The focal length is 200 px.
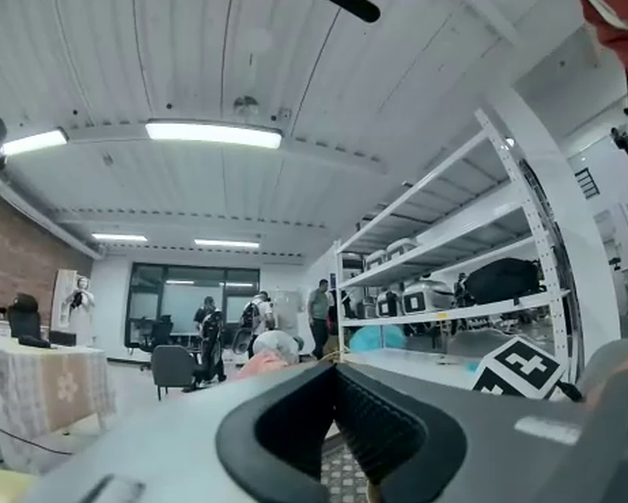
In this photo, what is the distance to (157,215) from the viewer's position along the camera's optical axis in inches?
126.20

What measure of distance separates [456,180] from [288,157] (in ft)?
5.390

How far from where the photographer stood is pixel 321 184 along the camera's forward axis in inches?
110.99

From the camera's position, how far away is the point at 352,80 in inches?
57.59

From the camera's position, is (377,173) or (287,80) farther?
(377,173)

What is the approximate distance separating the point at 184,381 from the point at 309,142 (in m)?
2.817

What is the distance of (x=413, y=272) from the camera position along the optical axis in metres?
1.800

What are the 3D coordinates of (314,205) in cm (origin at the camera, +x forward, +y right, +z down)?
(332.9, 0.7, -75.3)

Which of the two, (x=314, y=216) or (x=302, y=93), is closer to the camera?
(x=302, y=93)

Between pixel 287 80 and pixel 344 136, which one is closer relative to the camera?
pixel 287 80

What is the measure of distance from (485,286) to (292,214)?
10.173 ft

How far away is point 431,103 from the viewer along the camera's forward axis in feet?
5.220

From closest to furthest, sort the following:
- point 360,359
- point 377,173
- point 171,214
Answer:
point 360,359 → point 377,173 → point 171,214

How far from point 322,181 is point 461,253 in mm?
2007

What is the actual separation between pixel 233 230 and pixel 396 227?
2969mm

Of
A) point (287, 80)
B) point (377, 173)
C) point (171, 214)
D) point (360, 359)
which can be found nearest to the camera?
point (287, 80)

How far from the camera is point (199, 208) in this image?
3147 mm

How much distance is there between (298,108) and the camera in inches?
67.72

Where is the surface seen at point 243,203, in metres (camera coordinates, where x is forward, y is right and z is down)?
(3.130, -1.106, -0.765)

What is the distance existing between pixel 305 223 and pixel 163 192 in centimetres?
243.0

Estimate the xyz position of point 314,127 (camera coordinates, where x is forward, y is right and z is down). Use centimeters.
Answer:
(193.9, -0.6, -128.6)

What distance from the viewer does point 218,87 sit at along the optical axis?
4.680ft

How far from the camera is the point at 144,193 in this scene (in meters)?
2.585
